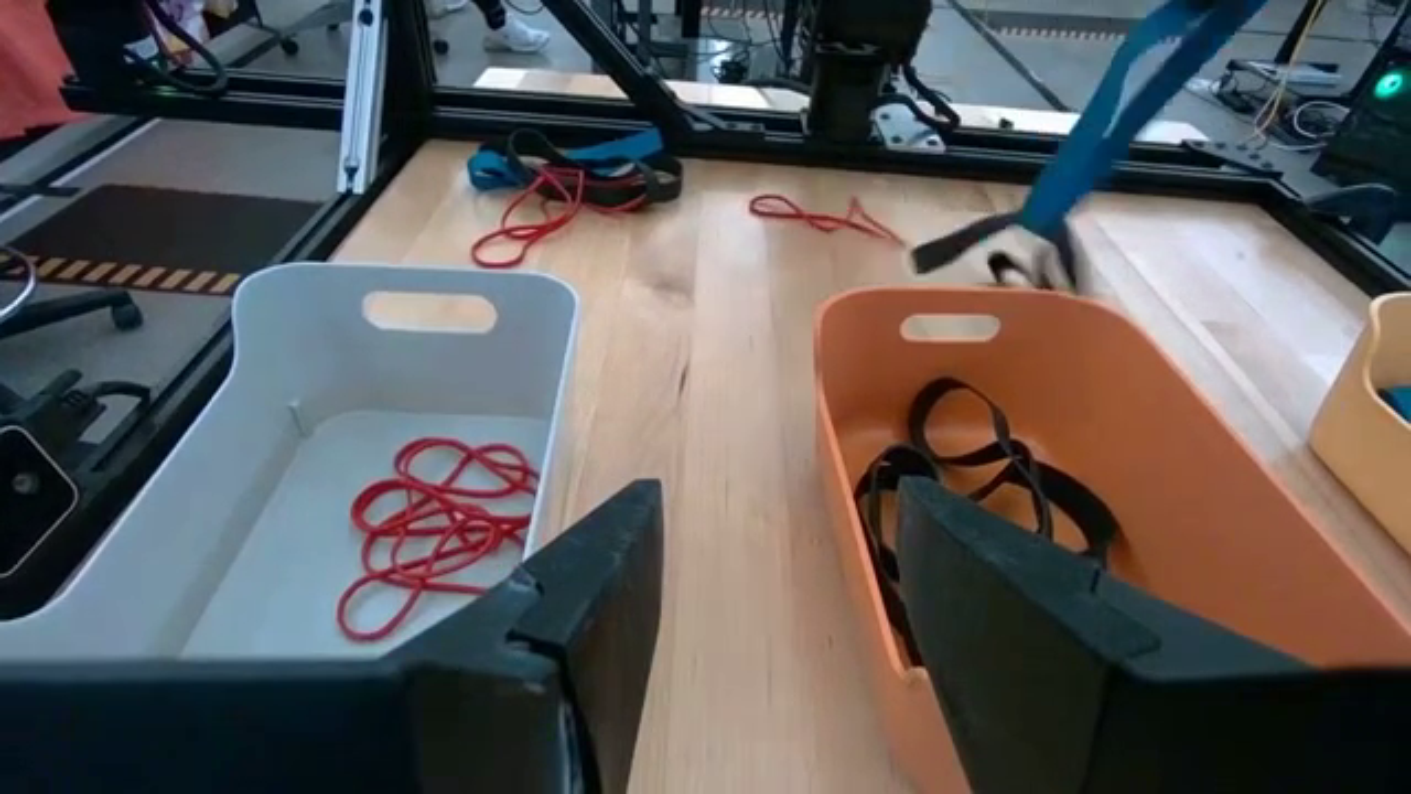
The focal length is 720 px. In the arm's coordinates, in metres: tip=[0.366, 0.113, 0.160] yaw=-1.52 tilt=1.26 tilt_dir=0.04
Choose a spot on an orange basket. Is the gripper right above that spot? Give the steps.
Orange basket: pixel (1222, 548)
Spot straight below the gripper: below the picture
Offset right in the picture ≈ 0.183 m
Offset up in the picture ≈ 0.095 m
Picture right, in the arm's axes = (cos(yaw), sin(yaw)) = (cos(-1.52), sin(-1.52)) = (0.051, -0.999)
Picture up, in the arm's axes = (-sin(yaw), cos(yaw)) = (0.999, 0.051)
Move = offset right × picture right + offset up × picture up = 0.183 × (0.051, -0.999) + 0.095 × (0.999, 0.051) = (0.104, -0.178) m
Goal = tip + move = (0.366, 0.113) + (0.104, -0.178) = (0.470, -0.065) m
Length of the move = √(0.104² + (-0.178)²) = 0.206 m
Lined up (within 0.02 m)? 0.206 ≥ 0.02, so no
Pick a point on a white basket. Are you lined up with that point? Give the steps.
White basket: pixel (217, 572)
Spot straight below the gripper: below the picture
Offset right in the picture ≈ -0.187 m
Offset up in the picture ≈ 0.096 m
Picture right, in the arm's axes = (cos(yaw), sin(yaw)) = (cos(-1.52), sin(-1.52)) = (0.051, -0.999)
Picture up, in the arm's axes = (-sin(yaw), cos(yaw)) = (0.999, 0.051)
Move = offset right × picture right + offset up × picture up = -0.187 × (0.051, -0.999) + 0.096 × (0.999, 0.051) = (0.086, 0.192) m
Goal = tip + move = (0.366, 0.113) + (0.086, 0.192) = (0.452, 0.305) m
Length of the move = √(0.086² + 0.192²) = 0.210 m
Lined up (within 0.02 m)? 0.210 ≥ 0.02, so no
